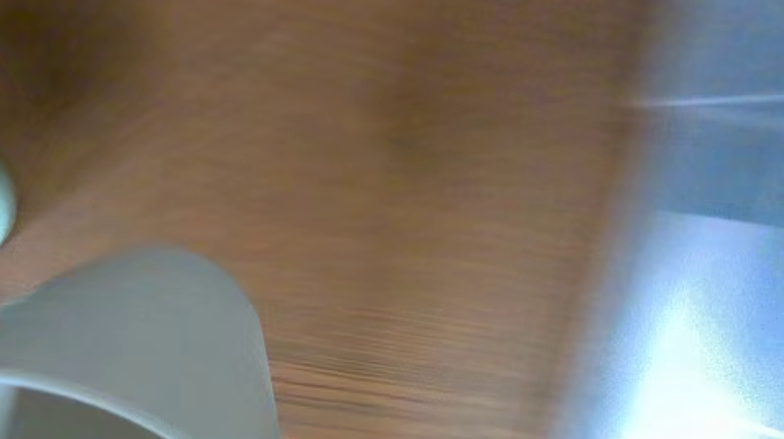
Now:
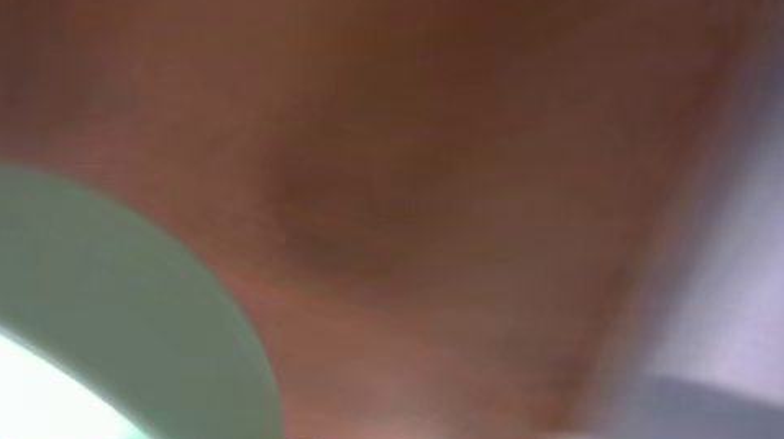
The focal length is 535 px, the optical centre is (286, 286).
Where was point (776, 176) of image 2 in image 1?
[675, 293]
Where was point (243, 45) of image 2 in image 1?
[209, 251]
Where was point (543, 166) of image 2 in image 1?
[469, 310]
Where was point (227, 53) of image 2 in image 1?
[198, 258]
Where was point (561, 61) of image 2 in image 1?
[469, 227]
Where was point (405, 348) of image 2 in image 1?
out of view
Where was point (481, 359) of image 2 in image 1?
out of view
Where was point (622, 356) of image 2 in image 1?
out of view
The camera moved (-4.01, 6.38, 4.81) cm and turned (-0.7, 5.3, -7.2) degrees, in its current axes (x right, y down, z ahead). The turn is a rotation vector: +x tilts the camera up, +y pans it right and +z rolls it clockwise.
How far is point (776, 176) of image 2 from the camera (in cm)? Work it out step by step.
Same point in image 1: (675, 293)
Lens distortion: small
Without the rotation = (675, 293) rotated by (0.7, -5.3, 7.2) degrees = (601, 329)
Shift in x = 601 - 776 = -175 px
Pixels from centre = 601 - 286 = 315 px
Depth = (focal length × move right - pixels from centre × move ahead) / shift = (535 × (-4.01) - 315 × 4.81) / (-175) = (-2145.35 - 1515.15) / (-175) = -3660.5 / (-175) = 20.9 cm
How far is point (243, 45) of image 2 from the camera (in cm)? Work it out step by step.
Same point in image 1: (209, 251)
Lens distortion: small
Without the rotation = (209, 251) rotated by (0.7, -5.3, 7.2) degrees = (163, 231)
Shift in y = 231 - 45 = 186 px
Pixels from centre = 231 - 286 = -55 px
Depth = (focal length × move down - pixels from centre × move ahead) / shift = (535 × 6.38 - (-55) × 4.81) / 186 = (3413.3 - (-264.55)) / 186 = 3677.85 / 186 = 19.8 cm
